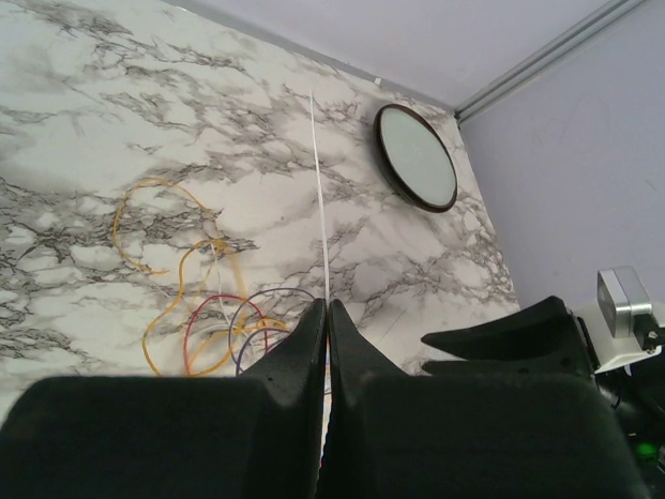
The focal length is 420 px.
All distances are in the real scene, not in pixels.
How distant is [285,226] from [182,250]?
13.4cm

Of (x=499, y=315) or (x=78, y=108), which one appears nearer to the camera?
(x=78, y=108)

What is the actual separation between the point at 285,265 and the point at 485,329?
0.229 meters

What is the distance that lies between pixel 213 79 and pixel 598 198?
2.312 feet

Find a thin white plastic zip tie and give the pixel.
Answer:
(320,198)

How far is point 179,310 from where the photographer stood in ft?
1.283

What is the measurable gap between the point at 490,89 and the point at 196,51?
0.667 meters

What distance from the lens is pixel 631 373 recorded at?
1.061 feet

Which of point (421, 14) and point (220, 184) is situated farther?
point (421, 14)

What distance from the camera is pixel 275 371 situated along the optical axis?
3.24 inches

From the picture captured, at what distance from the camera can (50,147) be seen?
1.213 ft

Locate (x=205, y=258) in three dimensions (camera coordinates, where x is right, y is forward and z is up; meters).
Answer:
(-0.130, 0.426, -0.009)

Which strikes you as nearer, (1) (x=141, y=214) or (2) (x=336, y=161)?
(1) (x=141, y=214)

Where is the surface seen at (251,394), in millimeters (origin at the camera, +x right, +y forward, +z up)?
(-7, 34, -12)

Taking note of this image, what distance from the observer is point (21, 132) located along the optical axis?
1.179 ft

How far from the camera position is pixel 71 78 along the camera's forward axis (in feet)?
1.324

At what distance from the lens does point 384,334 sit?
1.807 ft

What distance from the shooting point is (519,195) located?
0.892 metres
